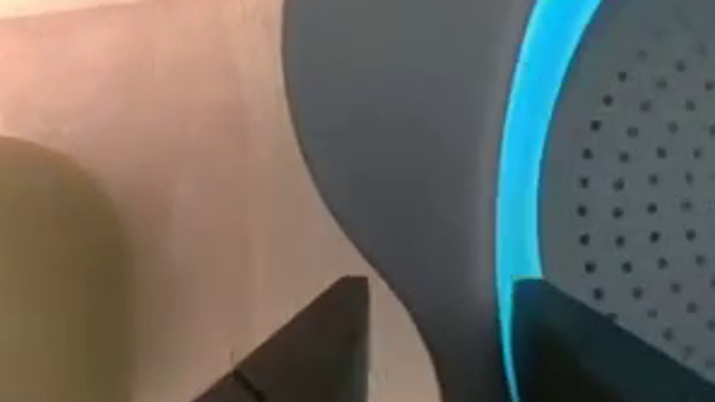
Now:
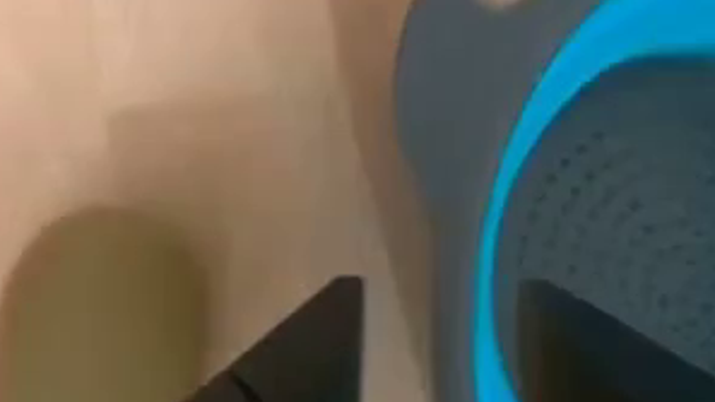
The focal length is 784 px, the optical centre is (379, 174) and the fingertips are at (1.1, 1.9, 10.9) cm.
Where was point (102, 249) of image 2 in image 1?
out of view
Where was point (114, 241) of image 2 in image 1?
out of view
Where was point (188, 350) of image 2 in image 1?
[107, 334]
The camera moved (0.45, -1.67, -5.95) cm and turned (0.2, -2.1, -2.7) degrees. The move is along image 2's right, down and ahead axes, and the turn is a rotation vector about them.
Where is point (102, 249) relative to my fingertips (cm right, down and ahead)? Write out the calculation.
Match in image 1: out of view, so can't triangulate
Depth by eye ≈ 20.3 cm
Right of the camera = (x − centre x) × depth / focal length = (102 − 379) × 20.3 / 784 = -7.2 cm
Down from the camera = (y − centre y) × depth / focal length = (249 − 174) × 20.3 / 784 = 1.9 cm
From the fingertips = (right, down, depth) − fingertips = (-7.2, 1.9, 20.3) − (1.1, 1.9, 10.9) = (-8.3, 0.0, 9.4) cm
Between the fingers? no
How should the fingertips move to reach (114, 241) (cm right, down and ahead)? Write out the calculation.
Match in image 1: out of view, so can't triangulate
Depth by eye ≈ 20.8 cm
Right of the camera = (x − centre x) × depth / focal length = (114 − 379) × 20.8 / 784 = -7.0 cm
Down from the camera = (y − centre y) × depth / focal length = (241 − 174) × 20.8 / 784 = 1.8 cm
From the fingertips = (right, down, depth) − fingertips = (-7.0, 1.8, 20.8) − (1.1, 1.9, 10.9) = (-8.1, -0.1, 9.9) cm
Between the fingers? no
